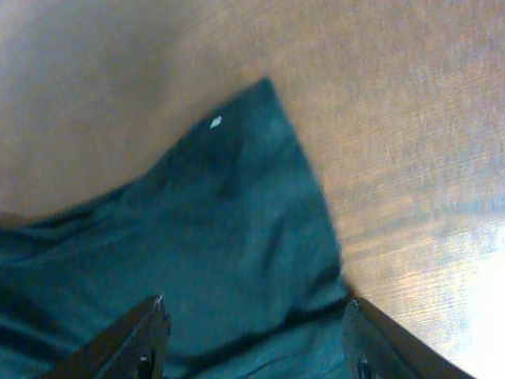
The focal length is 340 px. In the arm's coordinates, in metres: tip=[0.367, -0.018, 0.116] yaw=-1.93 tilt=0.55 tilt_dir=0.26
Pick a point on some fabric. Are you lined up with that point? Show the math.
Fabric: at (209, 236)
Going straight down, the gripper lands at: (322, 248)
Offset right in the image ≈ -0.076 m
Offset up in the image ≈ 0.003 m
Image right, in the arm's axes = (cos(yaw), sin(yaw)) = (cos(-1.93), sin(-1.93)) = (-0.352, -0.936)
Image up, in the arm's axes = (-sin(yaw), cos(yaw)) = (0.936, -0.352)
Move = offset right · image right + offset up · image up = -0.076 · (-0.352, -0.936) + 0.003 · (0.936, -0.352) = (0.030, 0.070) m
Target = tip + move = (0.367, -0.018) + (0.030, 0.070) = (0.397, 0.052) m
Distance to move = √(0.030² + 0.070²) = 0.076 m
Lined up (within 0.02 m)? 0.076 ≥ 0.02, so no
